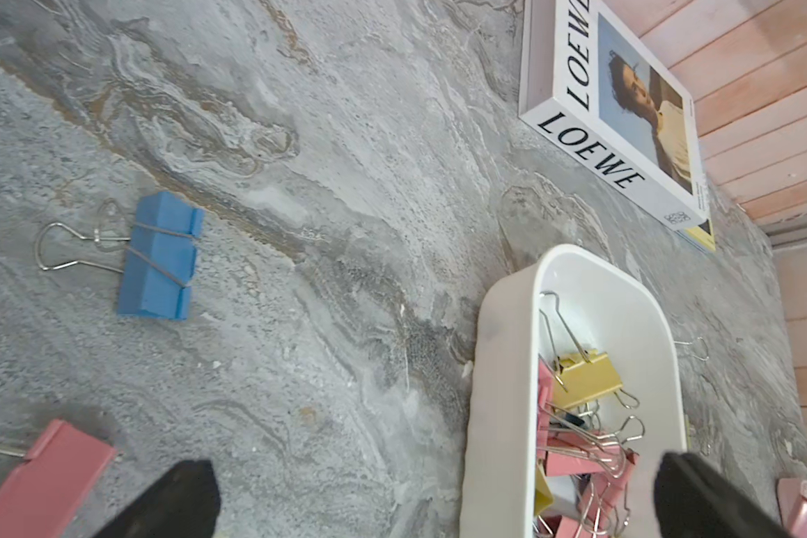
How far ahead along the tool axis is the pink clip located at 25,511 from the TCP?
Answer: 38 millimetres
Which way is the pink clip located at 25,511, left or right of the gripper jaws?
Answer: Left
Left or right: where is the blue clip located at 158,257 relative to the jaws?
Answer: Left
What's the forward offset of the blue clip located at 158,257 from the fingertips along the tool axis?
Answer: 110 millimetres
